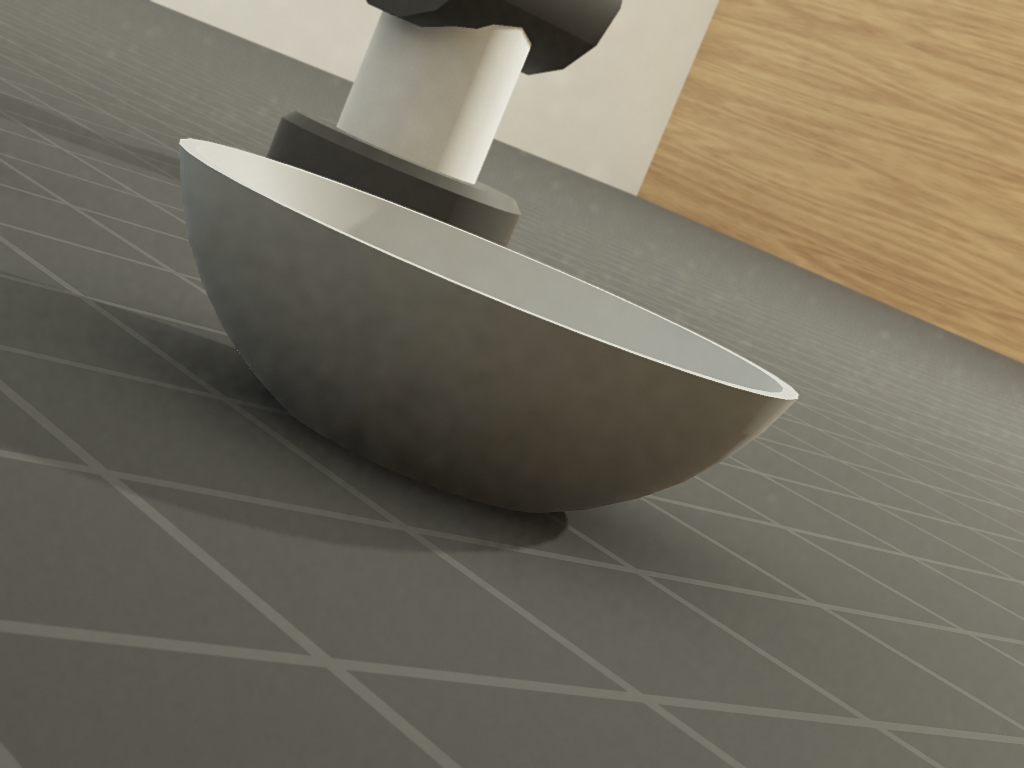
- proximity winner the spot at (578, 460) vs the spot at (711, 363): spot at (578, 460)
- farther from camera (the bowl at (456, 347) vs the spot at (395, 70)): spot at (395, 70)
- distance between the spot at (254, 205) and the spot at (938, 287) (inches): 154.2
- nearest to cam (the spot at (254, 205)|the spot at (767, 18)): spot at (254, 205)
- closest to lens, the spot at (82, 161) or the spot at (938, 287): spot at (82, 161)
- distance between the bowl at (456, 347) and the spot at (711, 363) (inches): 3.9
